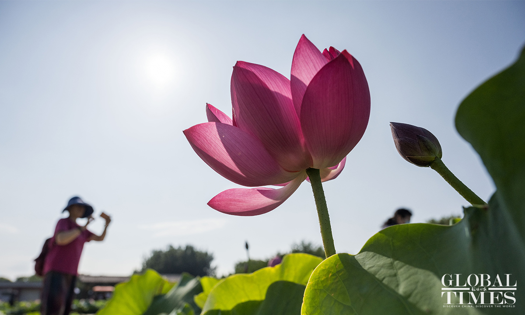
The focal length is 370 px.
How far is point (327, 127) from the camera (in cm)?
34.9
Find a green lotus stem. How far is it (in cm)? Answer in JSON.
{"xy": [322, 211], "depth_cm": 36.0}
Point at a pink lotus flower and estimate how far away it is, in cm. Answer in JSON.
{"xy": [284, 126], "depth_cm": 37.6}
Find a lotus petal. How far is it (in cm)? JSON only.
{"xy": [335, 110], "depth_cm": 34.0}
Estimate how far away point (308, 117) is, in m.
0.350
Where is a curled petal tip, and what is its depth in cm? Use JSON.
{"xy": [254, 199], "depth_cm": 44.2}
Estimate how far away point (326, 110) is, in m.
0.342
